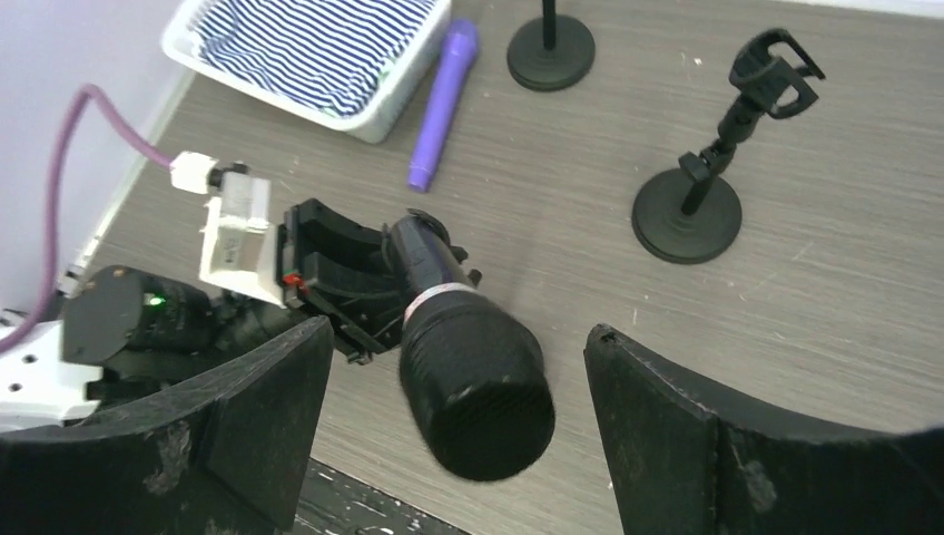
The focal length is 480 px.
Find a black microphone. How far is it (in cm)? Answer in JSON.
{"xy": [473, 381], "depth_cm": 12.4}
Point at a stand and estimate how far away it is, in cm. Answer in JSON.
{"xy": [552, 47], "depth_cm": 60.4}
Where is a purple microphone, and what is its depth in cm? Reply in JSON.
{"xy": [460, 44], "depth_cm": 60.3}
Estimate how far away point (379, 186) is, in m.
0.620
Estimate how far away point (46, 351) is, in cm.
30.5
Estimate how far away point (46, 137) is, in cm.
65.9
